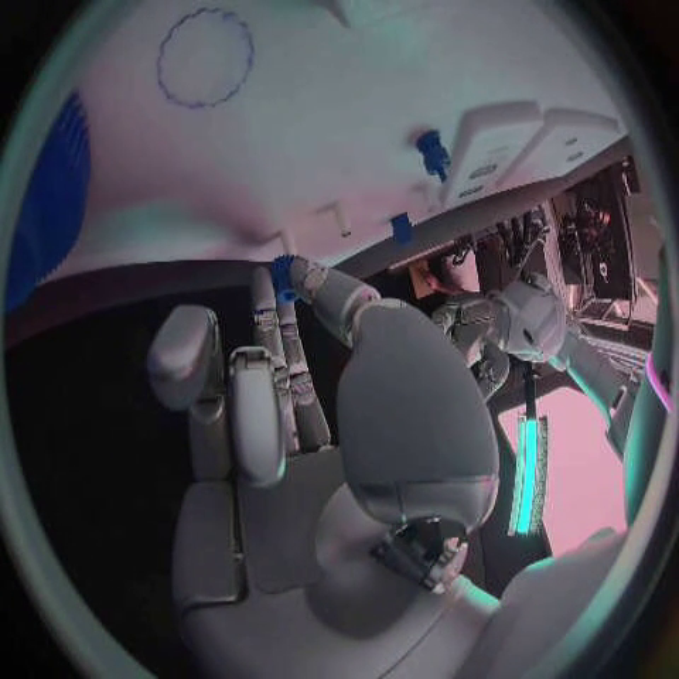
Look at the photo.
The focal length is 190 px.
The camera sees pixel (371, 188) at a depth of 11.5cm.
Seen from the camera, of pixel (405, 169) and pixel (306, 166) the further one is pixel (405, 169).
Relative to the camera, pixel (378, 140) sits at a depth of 7.3cm.
Along the camera's viewing axis, pixel (293, 188) is 8.8cm out.
The 3D distance between pixel (306, 166) and pixel (405, 169) comes to 7.0cm.
Measured from the camera, pixel (354, 156) is 8.0cm away.
Pixel (217, 236) and pixel (354, 156) are 8.4cm apart.
The segment joining pixel (378, 140) and pixel (293, 188) has a length of 4.8cm.
